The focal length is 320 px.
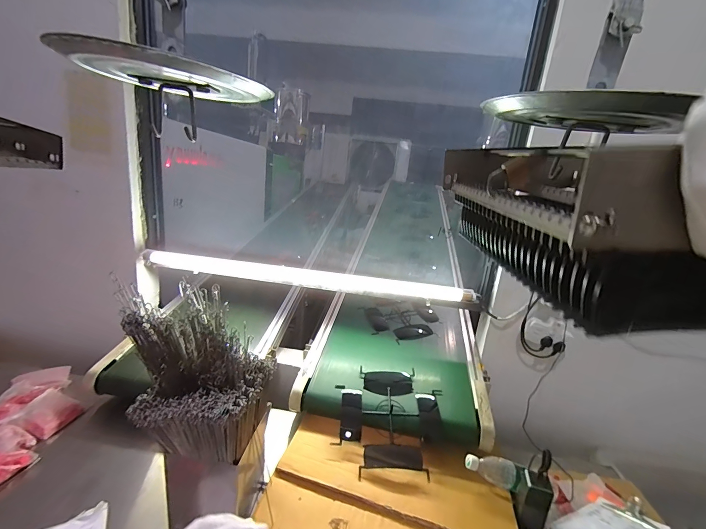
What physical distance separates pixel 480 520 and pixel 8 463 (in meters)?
1.09

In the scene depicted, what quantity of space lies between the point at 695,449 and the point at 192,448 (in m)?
1.48

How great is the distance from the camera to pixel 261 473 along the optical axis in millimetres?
786

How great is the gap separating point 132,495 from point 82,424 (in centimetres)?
28.8

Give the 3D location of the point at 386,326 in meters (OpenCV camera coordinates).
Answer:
(0.130, 0.247, 1.244)

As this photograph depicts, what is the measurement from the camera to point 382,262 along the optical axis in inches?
87.55

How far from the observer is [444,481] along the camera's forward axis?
792 mm

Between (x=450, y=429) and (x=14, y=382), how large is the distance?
129.7 centimetres

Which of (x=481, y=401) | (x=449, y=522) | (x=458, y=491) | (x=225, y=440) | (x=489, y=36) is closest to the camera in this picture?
(x=225, y=440)

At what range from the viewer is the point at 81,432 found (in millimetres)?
908

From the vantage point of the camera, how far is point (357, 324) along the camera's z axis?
124.0 cm

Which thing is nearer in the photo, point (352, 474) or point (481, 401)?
point (352, 474)

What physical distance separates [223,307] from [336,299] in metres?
0.73

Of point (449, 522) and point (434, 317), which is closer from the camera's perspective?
point (449, 522)

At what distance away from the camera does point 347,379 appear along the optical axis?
1002mm

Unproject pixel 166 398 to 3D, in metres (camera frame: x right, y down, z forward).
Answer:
(-0.355, 0.256, 0.604)

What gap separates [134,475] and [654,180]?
3.648 ft

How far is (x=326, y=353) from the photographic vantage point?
1.09m

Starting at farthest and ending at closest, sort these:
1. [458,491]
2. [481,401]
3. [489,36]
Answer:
[489,36]
[481,401]
[458,491]

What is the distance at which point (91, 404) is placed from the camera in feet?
3.09

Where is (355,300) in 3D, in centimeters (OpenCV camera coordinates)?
(1.0, 15.7, 135.5)

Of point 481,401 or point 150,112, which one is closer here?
point 481,401

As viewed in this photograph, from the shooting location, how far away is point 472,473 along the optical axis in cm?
82.8
